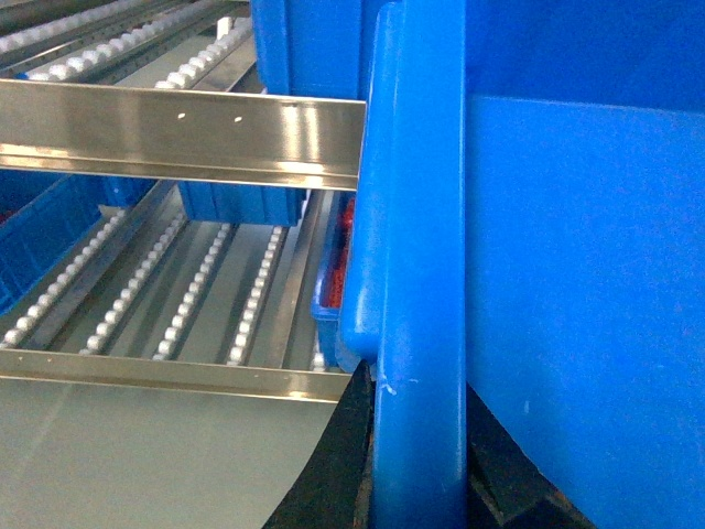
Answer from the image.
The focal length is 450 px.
Query: Find the distance between the spot at pixel (38,269) and the spot at pixel (300,198). Give it in cm. Spell it out.
Result: sixty-two centimetres
Query: Could you work out the distance between the spot at pixel (73,270) and the spot at pixel (412,457)? Give it in cm. Spell it out.
Result: one hundred nineteen centimetres
Query: What's the distance to the spot at pixel (300,198) from the camera position? Give it in cm. Spell it out.
Result: one hundred nineteen centimetres
Query: The spot at pixel (581,158) is how far from the spot at pixel (596,470)? Give it in cm. Spell it out.
Result: eighteen centimetres
Query: I'd like the distance from the camera to the spot at pixel (350,33). Give it in cm. Spell it out.
Result: forty centimetres
Query: Which of the spot at pixel (596,470) and the spot at pixel (73,270) is at the greater distance from the camera?
Result: the spot at pixel (73,270)
Query: distance from camera to the spot at pixel (412,457)? Give it in cm. Spell it out.
Result: seven centimetres
